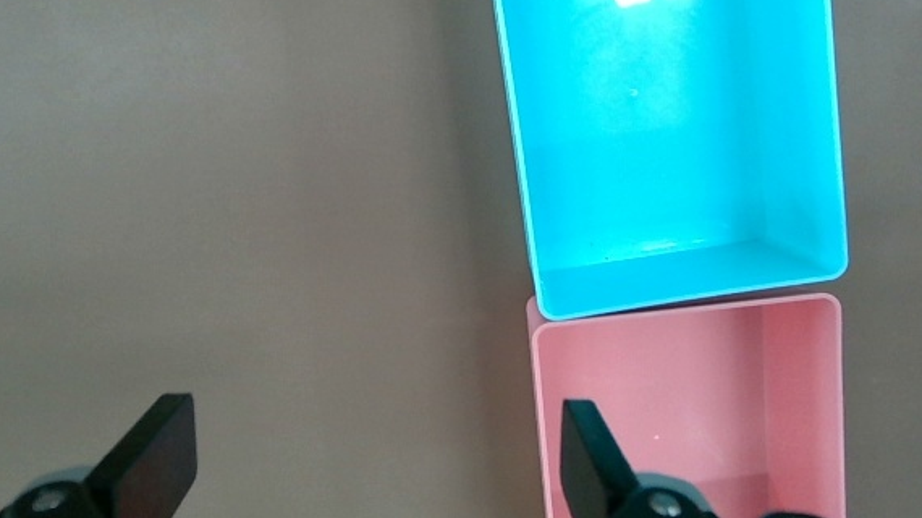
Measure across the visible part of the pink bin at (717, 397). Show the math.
Physical size ≈ 25.3 cm
Edge pixels: (539, 427), (842, 402)
Size in the image = √((842 - 539)² + (427 - 402)²) = 304 px
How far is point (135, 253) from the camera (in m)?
0.588
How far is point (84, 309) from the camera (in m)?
0.595
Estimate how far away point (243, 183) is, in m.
0.579
